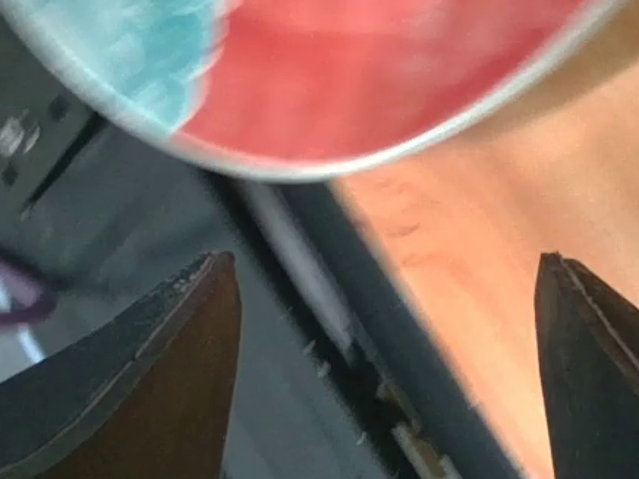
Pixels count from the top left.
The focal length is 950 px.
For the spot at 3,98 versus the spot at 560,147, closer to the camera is the spot at 560,147.
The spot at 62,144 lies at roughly 0.284m from the camera.
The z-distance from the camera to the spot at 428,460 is 0.247m.
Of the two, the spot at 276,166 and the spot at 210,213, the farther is the spot at 210,213.
